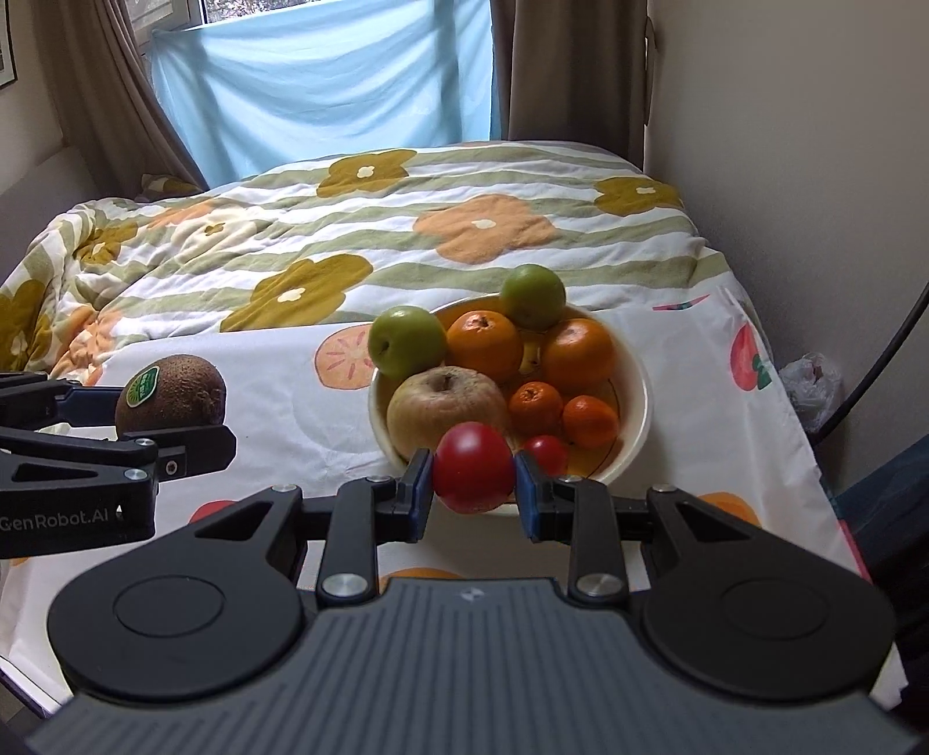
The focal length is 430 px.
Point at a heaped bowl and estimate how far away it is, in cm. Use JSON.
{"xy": [627, 391], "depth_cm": 30.7}
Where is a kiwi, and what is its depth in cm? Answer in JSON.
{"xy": [179, 391], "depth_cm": 13.9}
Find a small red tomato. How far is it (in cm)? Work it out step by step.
Pixel: (472, 467)
Endpoints: (473, 421), (473, 513)
Apparent size = 513 - 421 = 92 px
True size ≈ 3.0 cm
Depth = focal length × true size / apparent size = 430 × 3.0 / 92 = 14.0 cm
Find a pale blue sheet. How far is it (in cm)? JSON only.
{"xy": [259, 93], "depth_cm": 124.0}
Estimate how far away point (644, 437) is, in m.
0.260
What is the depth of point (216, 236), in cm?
94.3
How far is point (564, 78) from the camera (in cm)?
117.9
